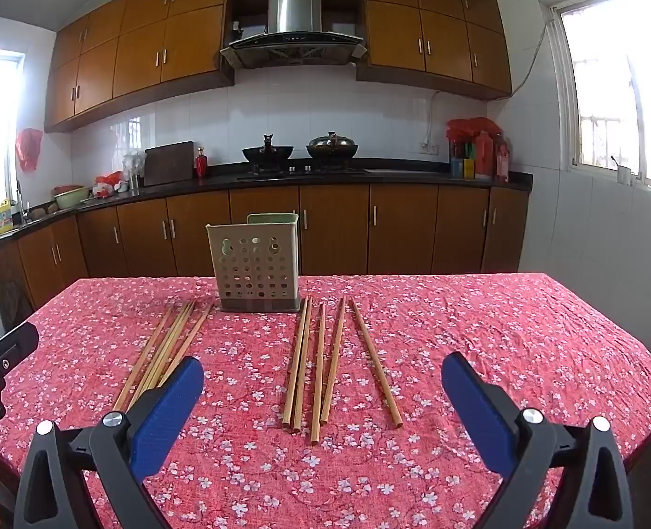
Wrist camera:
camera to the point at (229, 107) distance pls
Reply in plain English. 1.76 m.
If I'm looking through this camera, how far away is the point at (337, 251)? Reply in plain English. It's 1.61 m away.
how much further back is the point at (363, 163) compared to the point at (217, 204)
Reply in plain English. My estimate is 0.53 m.
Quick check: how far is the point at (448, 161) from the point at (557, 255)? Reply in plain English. Estimated: 1.10 m.
